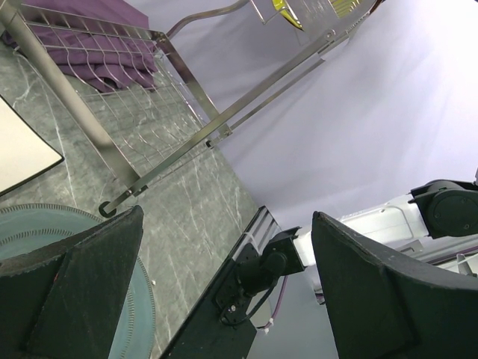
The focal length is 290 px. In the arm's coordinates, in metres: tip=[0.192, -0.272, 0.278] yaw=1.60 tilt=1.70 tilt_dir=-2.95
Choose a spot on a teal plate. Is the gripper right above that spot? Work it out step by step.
Teal plate: at (30, 227)
Where the gripper would land: (4, 349)
Gap right in the image ≈ -0.046 m (measured parallel to the ground, though from here the point appears right of the landing spot)
Gap up in the image ≈ 0.091 m
Image right, in the arm's axes = (cos(yaw), sin(yaw)) = (cos(1.60), sin(1.60)) = (-0.029, 1.000)
Image up, in the arm's axes = (-sin(yaw), cos(yaw)) = (-1.000, -0.029)
Move = gap right * image right + gap up * image up = -0.046 * (-0.029, 1.000) + 0.091 * (-1.000, -0.029) = (-0.090, -0.049) m
New position = tip + move = (0.192, -0.272) + (-0.090, -0.049) = (0.102, -0.321) m
Distance to move = sqrt((-0.090)^2 + (-0.049)^2) = 0.102 m
Lined up (within 0.02 m)? 0.102 >= 0.02, so no
